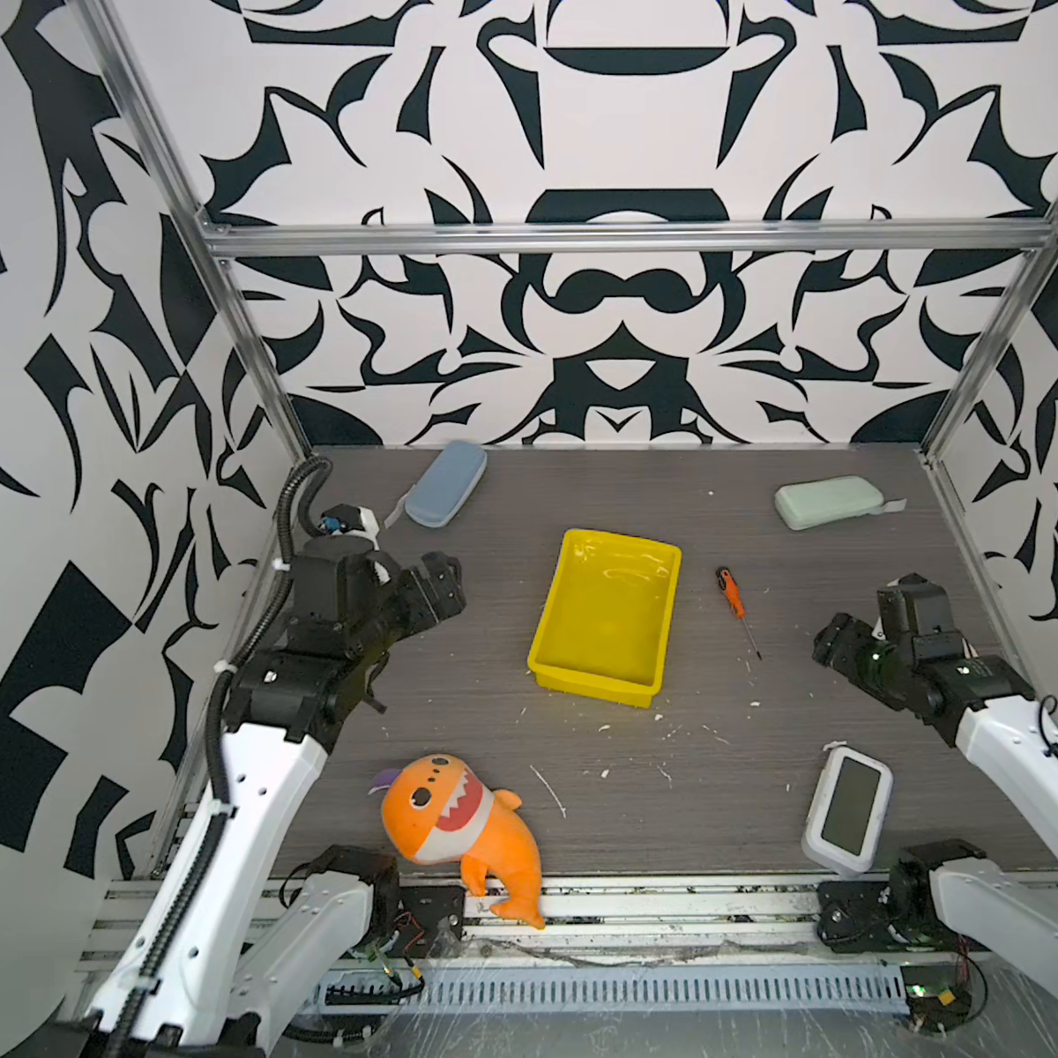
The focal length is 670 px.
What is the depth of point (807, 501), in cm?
111.7
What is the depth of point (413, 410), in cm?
121.4
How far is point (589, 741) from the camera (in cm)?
89.0
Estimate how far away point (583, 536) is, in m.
1.04
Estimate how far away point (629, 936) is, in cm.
74.5
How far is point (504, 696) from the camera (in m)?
0.93
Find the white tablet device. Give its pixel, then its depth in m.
(851, 794), 0.803 m
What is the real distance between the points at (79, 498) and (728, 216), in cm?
89.2
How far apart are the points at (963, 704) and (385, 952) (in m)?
0.65
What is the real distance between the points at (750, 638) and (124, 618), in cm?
82.9
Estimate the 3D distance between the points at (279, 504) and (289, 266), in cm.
64.8
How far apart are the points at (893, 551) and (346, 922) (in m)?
0.95
